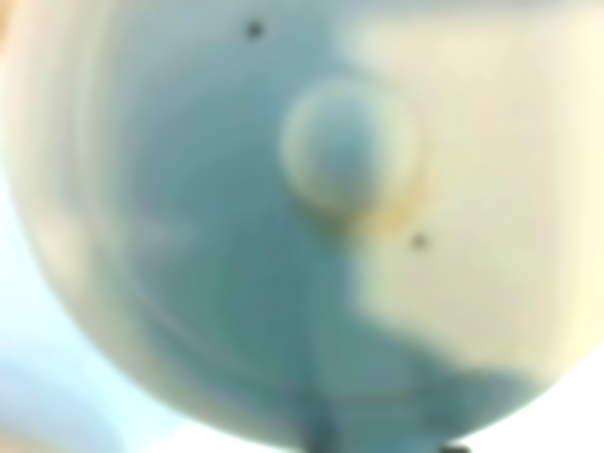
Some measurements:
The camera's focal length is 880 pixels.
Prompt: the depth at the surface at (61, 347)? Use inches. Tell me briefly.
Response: 7.5 inches.

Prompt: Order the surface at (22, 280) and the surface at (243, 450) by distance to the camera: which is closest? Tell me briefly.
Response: Should be the surface at (22, 280).

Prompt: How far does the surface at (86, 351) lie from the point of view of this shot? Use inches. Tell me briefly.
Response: Looks like 7.7 inches.

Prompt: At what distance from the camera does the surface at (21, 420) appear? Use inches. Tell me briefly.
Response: It's roughly 7.4 inches from the lens.

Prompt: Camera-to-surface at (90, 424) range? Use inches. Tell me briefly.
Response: Roughly 7.9 inches from the viewpoint.

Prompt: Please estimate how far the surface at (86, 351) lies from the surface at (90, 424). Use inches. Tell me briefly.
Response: Approximately 0.7 inches.

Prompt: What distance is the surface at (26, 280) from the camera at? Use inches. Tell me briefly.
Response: Somewhere near 7.2 inches.

